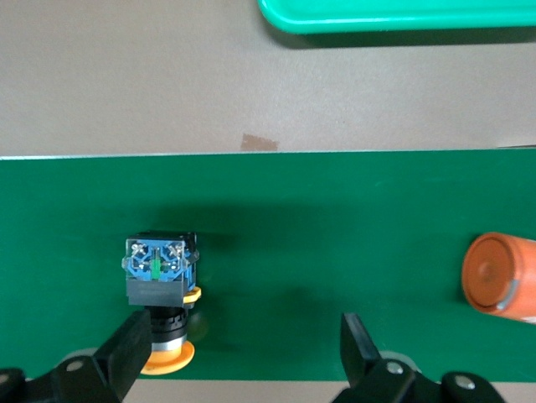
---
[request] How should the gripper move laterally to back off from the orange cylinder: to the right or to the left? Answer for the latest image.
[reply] Left
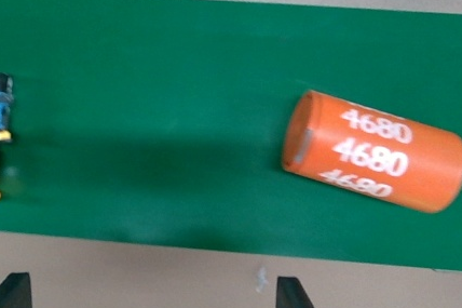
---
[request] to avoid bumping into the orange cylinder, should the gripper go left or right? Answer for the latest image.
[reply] Left
